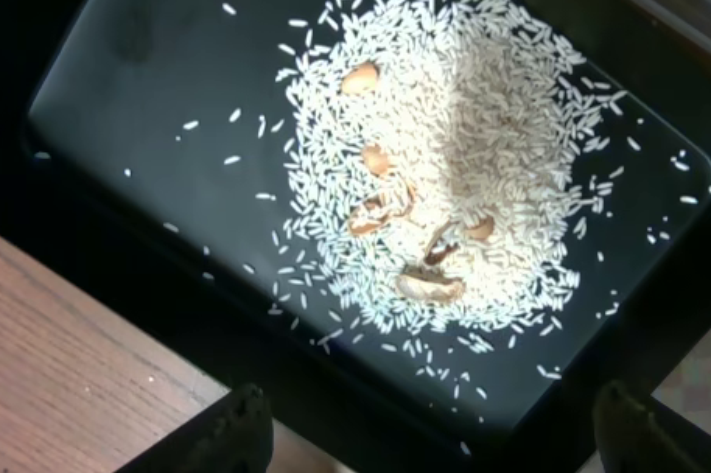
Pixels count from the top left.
Straight-line range from the fingertips to the black tray at [53, 207]: 7 in.
